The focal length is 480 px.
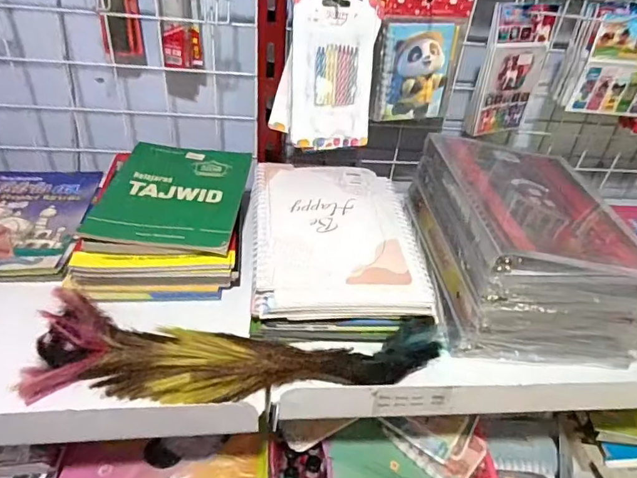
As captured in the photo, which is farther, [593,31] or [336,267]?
[593,31]

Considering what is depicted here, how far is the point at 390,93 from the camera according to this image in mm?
537

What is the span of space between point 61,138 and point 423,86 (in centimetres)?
51.0

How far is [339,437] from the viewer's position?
554 mm

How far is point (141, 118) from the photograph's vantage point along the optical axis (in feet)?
2.240

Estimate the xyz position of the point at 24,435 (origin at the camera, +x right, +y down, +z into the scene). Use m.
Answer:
(-0.227, 0.151, 0.381)

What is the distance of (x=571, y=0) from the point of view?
52.8 centimetres

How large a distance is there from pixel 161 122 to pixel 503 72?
1.525 feet

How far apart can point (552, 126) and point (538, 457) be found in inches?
18.66

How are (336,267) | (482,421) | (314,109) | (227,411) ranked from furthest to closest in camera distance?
(482,421) → (314,109) → (336,267) → (227,411)

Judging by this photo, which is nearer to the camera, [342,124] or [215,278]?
[215,278]

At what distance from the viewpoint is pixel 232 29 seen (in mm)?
612

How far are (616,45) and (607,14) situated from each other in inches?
1.38

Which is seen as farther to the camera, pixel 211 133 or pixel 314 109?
pixel 211 133

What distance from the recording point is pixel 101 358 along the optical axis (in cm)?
39.6

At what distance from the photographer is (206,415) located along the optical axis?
0.389 meters

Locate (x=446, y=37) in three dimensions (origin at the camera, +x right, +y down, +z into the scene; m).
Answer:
(0.141, -0.221, 0.513)

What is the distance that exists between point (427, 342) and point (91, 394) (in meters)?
0.291

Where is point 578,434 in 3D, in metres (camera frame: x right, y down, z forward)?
(0.343, 0.256, 0.625)

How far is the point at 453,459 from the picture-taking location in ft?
1.776

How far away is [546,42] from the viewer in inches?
21.69

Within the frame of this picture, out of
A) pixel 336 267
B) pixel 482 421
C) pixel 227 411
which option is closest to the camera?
pixel 227 411

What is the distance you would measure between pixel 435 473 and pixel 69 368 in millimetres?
390
